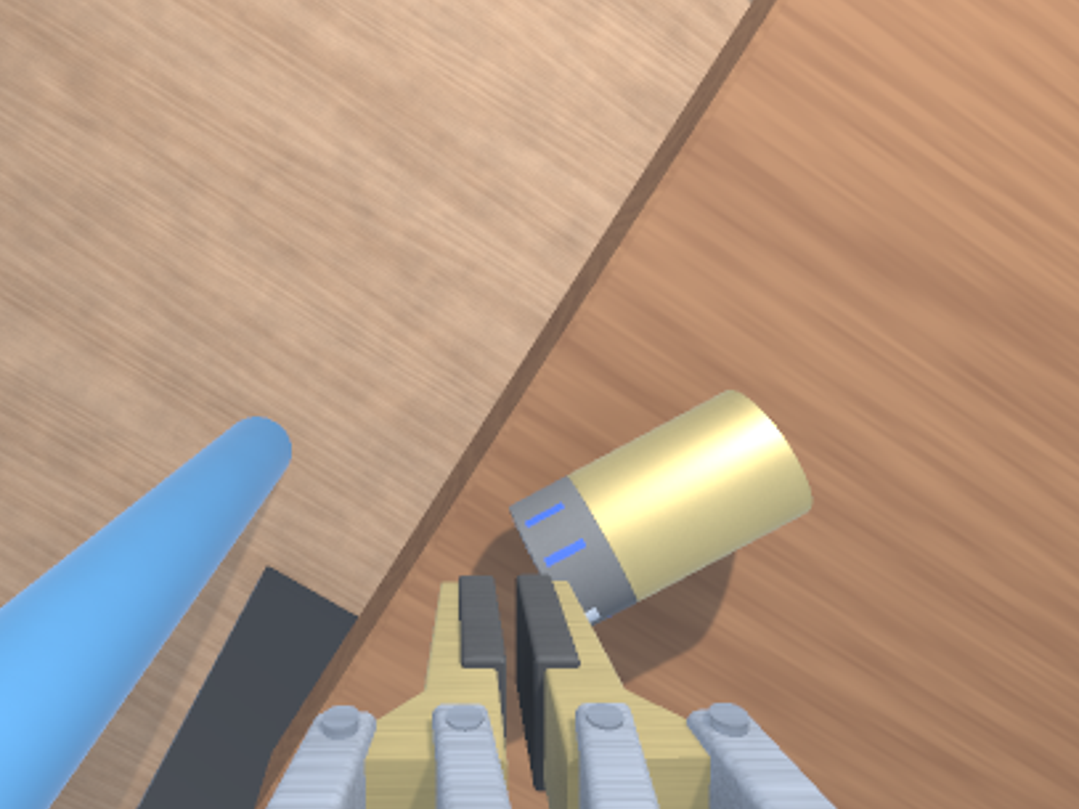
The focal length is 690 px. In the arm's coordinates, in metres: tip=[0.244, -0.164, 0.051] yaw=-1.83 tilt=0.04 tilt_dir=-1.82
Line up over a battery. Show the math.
Battery: at (664, 505)
Spot straight below the gripper: (479, 528)
Gap right in the picture ≈ 0.037 m
Gap up in the picture ≈ 0.015 m
Picture right, in the arm's axes = (cos(yaw), sin(yaw)) = (cos(-1.83), sin(-1.83)) = (-0.256, -0.967)
Picture up, in the arm's axes = (-sin(yaw), cos(yaw)) = (0.967, -0.256)
Move = gap right · picture right + gap up · picture up = 0.037 · (-0.256, -0.967) + 0.015 · (0.967, -0.256) = (0.005, -0.040) m
Target = tip + move = (0.244, -0.164) + (0.005, -0.040) = (0.249, -0.204) m
Length of the move = √(0.005² + (-0.040)²) = 0.040 m
Lined up to begin with (within 0.02 m)? 0.040 ≥ 0.02, so no
